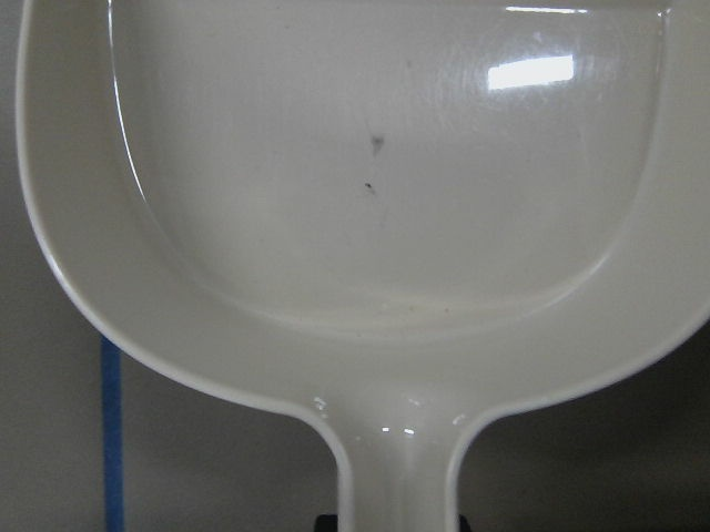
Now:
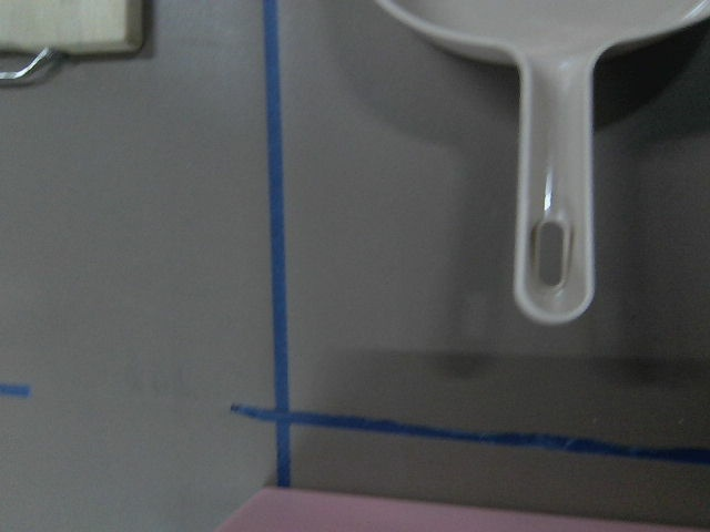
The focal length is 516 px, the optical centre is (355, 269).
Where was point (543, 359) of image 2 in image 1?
out of view
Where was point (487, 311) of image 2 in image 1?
out of view
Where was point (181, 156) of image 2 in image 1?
out of view
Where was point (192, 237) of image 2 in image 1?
out of view
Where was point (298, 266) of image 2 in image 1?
out of view
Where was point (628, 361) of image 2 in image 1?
out of view
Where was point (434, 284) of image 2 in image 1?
out of view
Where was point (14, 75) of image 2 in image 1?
out of view
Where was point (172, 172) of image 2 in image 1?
out of view
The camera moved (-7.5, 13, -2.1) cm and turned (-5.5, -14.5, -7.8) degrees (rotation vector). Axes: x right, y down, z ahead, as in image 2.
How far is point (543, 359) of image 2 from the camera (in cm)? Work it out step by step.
Match in image 1: out of view, so can't triangulate
Estimated depth: about 30.1 cm
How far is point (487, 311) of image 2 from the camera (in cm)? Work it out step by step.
Match in image 1: out of view, so can't triangulate
Estimated depth: about 30.8 cm
